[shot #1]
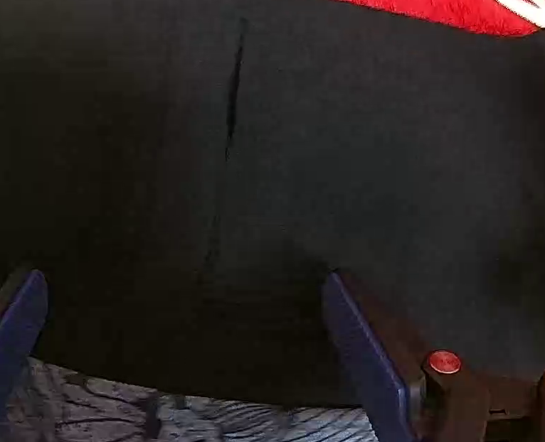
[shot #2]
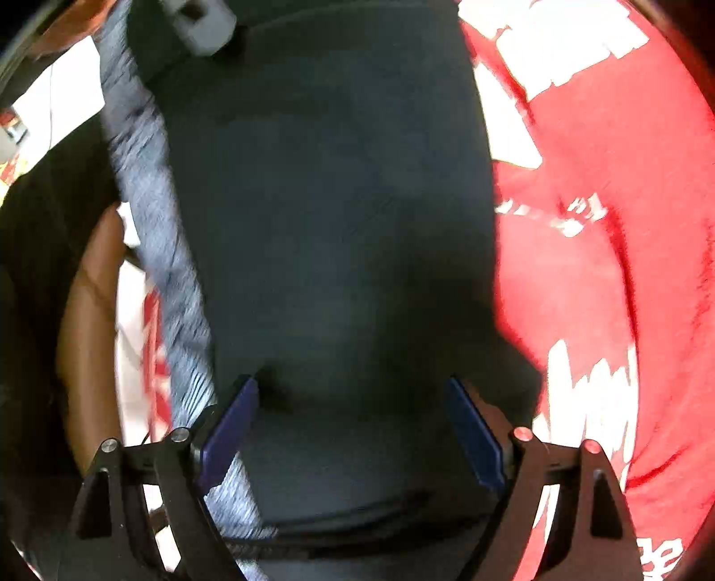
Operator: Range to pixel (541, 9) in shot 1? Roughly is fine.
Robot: It's 263 mm away.
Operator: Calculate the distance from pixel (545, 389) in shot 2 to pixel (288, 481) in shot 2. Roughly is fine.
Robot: I get 190 mm.
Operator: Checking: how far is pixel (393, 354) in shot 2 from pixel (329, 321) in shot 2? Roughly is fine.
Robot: It's about 36 mm.
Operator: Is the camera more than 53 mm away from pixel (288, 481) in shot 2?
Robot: yes
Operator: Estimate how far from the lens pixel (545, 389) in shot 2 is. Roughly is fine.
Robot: Maybe 166 mm.
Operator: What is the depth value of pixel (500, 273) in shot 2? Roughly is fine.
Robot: 192 mm, roughly.
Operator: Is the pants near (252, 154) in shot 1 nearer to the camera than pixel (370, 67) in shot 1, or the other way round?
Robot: The pants near (252, 154) in shot 1 is in front.
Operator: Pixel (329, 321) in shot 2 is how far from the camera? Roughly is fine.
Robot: Roughly 129 mm from the viewpoint.
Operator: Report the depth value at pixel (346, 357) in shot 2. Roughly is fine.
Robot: The camera is 129 mm from pixel (346, 357) in shot 2.
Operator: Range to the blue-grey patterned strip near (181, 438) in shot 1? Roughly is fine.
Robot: The blue-grey patterned strip near (181, 438) in shot 1 sits about 112 mm away.
